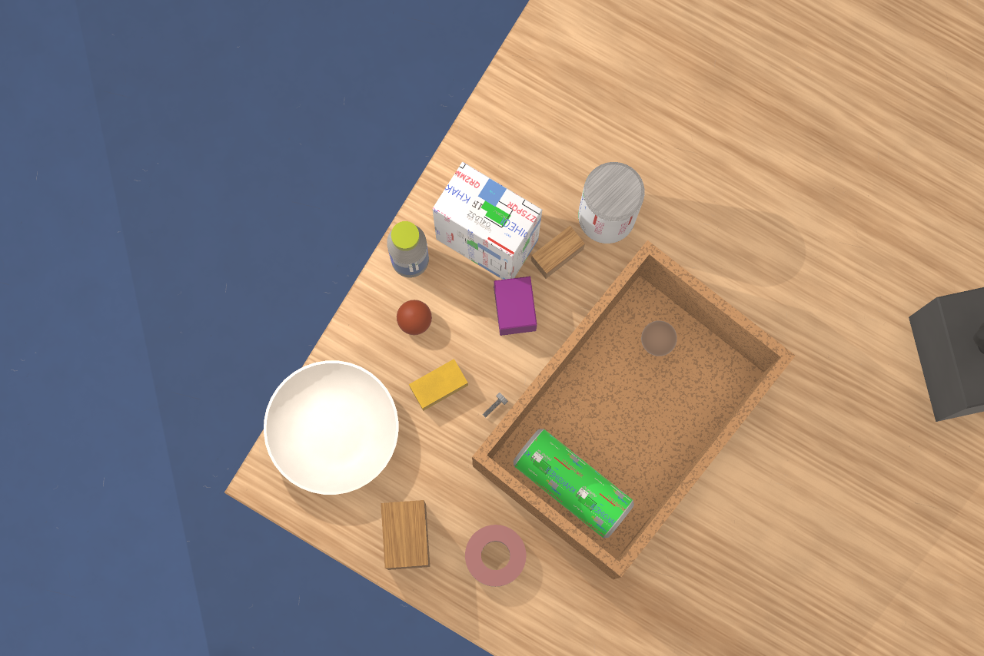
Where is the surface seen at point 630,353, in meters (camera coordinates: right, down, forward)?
(0.157, 0.029, 1.988)

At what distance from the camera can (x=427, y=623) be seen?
2.812m

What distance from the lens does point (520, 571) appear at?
1.932 meters

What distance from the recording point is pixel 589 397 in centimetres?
198.0

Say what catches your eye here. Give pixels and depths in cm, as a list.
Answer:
- block (438, 385): 196.0 cm

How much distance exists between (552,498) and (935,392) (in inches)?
17.39

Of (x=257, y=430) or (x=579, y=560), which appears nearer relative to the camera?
(x=579, y=560)

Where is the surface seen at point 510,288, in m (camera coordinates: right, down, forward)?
(0.020, -0.044, 1.957)

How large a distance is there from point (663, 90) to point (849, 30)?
0.756 ft

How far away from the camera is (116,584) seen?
9.250 ft

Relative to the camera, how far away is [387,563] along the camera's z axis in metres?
1.888

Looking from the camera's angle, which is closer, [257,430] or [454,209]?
[454,209]

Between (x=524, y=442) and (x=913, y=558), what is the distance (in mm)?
451

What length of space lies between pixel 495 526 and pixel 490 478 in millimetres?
53

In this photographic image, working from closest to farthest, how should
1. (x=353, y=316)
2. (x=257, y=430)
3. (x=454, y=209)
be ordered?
(x=454, y=209) < (x=353, y=316) < (x=257, y=430)

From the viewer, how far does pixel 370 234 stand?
291.5 centimetres

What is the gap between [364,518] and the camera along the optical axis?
6.429 ft

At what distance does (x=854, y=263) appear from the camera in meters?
2.009
